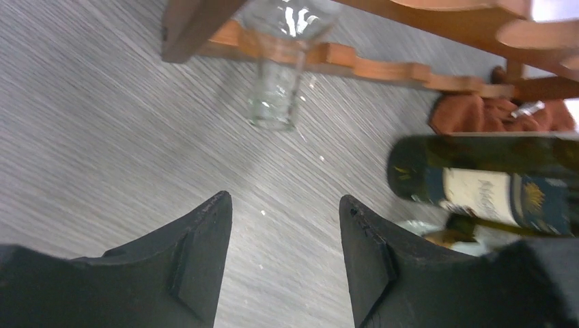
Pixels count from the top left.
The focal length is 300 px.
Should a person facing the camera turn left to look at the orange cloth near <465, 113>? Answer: yes
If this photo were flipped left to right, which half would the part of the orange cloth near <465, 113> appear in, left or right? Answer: left
